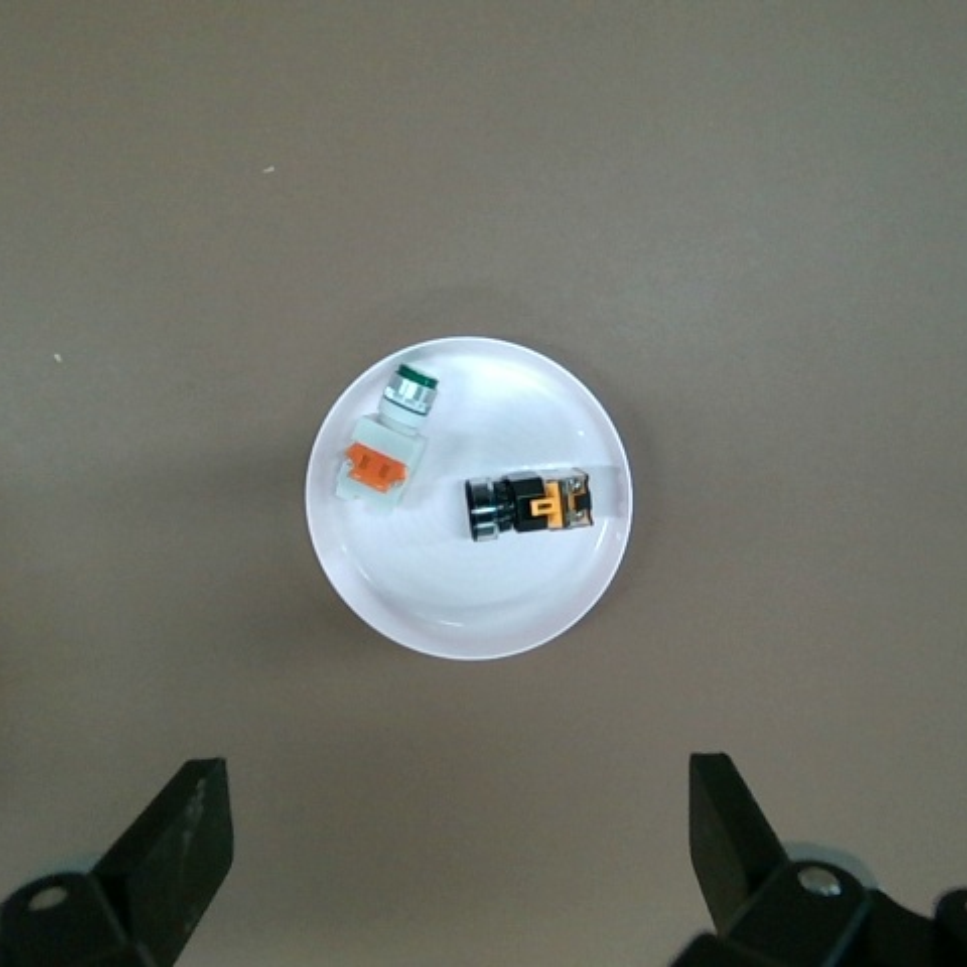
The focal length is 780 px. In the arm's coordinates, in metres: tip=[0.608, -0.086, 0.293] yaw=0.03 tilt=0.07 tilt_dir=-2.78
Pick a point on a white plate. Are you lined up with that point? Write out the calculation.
White plate: pixel (468, 603)
Where the gripper would land: (519, 528)
Error right in the picture ≈ -0.033 m
Error up in the picture ≈ -0.052 m
Picture right, in the arm's axes = (cos(yaw), sin(yaw)) = (cos(0.03), sin(0.03)) = (1.000, 0.030)
Picture up, in the arm's axes = (-sin(yaw), cos(yaw)) = (-0.030, 1.000)
Move = error right · picture right + error up · picture up = -0.033 · (1.000, 0.030) + (-0.052) · (-0.030, 1.000) = (-0.031, -0.053) m
Target = tip + move = (0.608, -0.086) + (-0.031, -0.053) = (0.577, -0.139) m
Distance to move = √((-0.031)² + (-0.053)²) = 0.061 m
Lined up (within 0.02 m)? 0.061 ≥ 0.02, so no
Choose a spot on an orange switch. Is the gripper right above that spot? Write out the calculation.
Orange switch: pixel (534, 508)
Where the gripper would land: (519, 528)
Error right in the picture ≈ 0.008 m
Error up in the picture ≈ 0.011 m
Picture right, in the arm's axes = (cos(yaw), sin(yaw)) = (cos(0.03), sin(0.03)) = (1.000, 0.030)
Picture up, in the arm's axes = (-sin(yaw), cos(yaw)) = (-0.030, 1.000)
Move = error right · picture right + error up · picture up = 0.008 · (1.000, 0.030) + 0.011 · (-0.030, 1.000) = (0.008, 0.011) m
Target = tip + move = (0.608, -0.086) + (0.008, 0.011) = (0.616, -0.075) m
Distance to move = √(0.008² + 0.011²) = 0.014 m
Lined up (within 0.02 m)? 0.014 < 0.02, so yes
